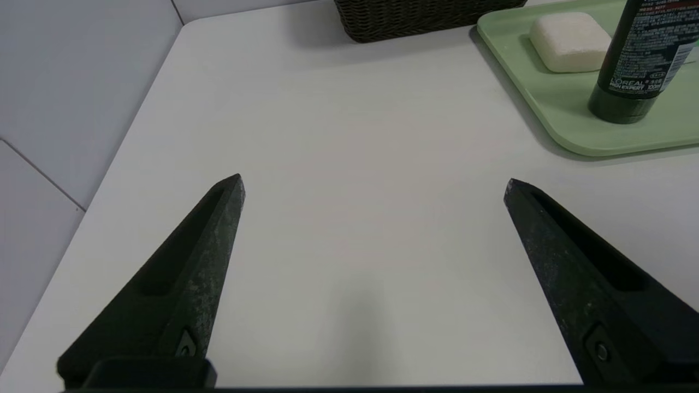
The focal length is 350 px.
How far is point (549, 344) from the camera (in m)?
0.203
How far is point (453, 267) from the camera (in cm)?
24.2
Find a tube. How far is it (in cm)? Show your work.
Position in the image: (638, 60)
Edge pixels: (610, 44), (678, 71)
Size in pixels = sqrt((678 - 610)^2 + (71 - 44)^2) = 73 px
Actual size: about 5.5 cm
Depth = focal length * actual size / size in pixels = 350 * 5.5 / 73 = 26.4 cm
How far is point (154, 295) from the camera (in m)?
0.075
